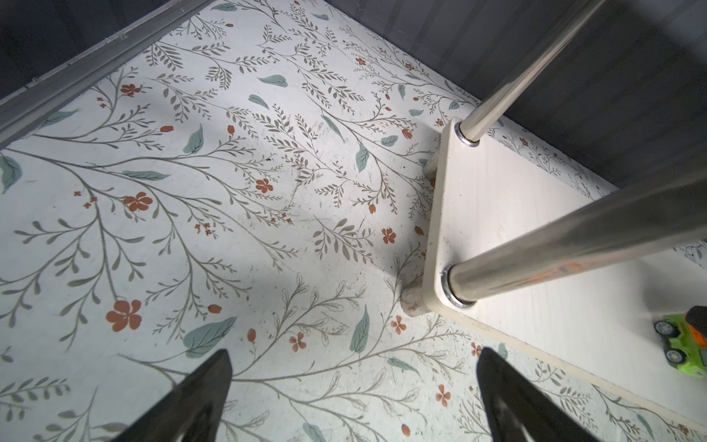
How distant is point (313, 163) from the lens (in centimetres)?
25.6

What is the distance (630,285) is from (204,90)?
18.46 inches

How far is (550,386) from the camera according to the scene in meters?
0.247

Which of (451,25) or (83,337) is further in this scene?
(451,25)

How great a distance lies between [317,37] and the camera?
0.347 meters

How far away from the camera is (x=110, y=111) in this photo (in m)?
0.203

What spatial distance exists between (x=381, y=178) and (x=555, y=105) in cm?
41.1

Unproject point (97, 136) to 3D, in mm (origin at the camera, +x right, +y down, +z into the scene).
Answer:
(-199, -61, 192)

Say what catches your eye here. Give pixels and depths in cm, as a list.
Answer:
- chrome leg (573, 245): 10.4 cm

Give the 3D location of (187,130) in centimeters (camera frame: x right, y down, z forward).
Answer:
(-14.9, -7.5, 22.1)

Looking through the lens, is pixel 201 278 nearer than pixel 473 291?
No

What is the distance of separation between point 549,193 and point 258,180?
30.3cm

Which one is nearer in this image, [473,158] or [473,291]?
[473,291]

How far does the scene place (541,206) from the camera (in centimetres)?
25.5

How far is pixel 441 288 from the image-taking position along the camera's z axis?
0.556ft

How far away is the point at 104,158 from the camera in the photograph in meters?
0.187

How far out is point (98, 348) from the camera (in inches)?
5.71

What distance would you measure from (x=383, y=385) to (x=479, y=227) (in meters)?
0.141
